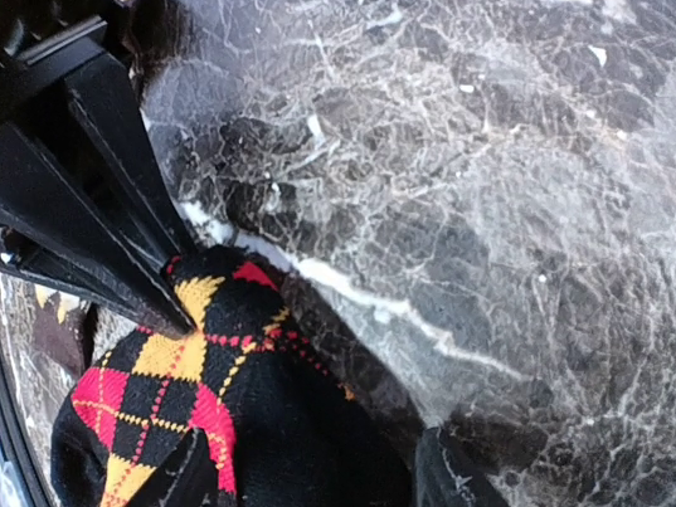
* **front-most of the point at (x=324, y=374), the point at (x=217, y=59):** point at (x=324, y=374)
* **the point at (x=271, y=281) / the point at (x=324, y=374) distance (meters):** 0.035
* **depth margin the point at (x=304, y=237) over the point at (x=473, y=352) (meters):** 0.028
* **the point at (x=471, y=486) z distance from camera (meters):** 0.065
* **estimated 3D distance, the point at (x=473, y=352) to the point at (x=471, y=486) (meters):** 0.034
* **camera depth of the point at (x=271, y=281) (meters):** 0.125
